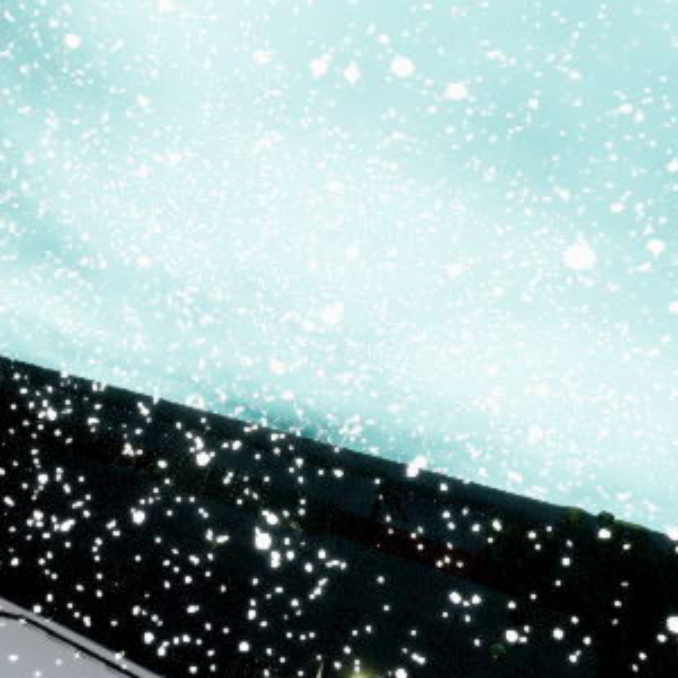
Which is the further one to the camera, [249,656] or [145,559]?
[145,559]

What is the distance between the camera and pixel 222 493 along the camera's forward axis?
30922 millimetres

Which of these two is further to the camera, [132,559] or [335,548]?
[132,559]

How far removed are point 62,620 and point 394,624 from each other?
14.3 m

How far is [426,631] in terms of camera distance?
1048 inches

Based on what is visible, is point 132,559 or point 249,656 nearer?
point 249,656

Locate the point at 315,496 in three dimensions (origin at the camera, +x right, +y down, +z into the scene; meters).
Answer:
(-1.18, 6.46, 29.77)

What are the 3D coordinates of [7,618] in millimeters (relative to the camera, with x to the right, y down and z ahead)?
(-13334, 11331, 27038)

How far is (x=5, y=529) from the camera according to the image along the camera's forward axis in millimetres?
32985

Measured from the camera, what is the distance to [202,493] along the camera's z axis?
1226 inches

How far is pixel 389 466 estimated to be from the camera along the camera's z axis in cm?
2938

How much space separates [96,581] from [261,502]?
8.25m

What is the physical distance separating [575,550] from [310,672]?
10.2 meters

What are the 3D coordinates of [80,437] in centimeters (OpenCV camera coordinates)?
(-1290, 497, 3406)

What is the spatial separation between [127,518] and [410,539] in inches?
490

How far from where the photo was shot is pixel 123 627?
95.6ft

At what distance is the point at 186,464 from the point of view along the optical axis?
31960mm

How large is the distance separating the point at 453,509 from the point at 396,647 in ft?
17.6

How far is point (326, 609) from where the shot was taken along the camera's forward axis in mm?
27482

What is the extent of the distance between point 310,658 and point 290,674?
40.6 inches

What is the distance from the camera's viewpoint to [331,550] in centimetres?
2865
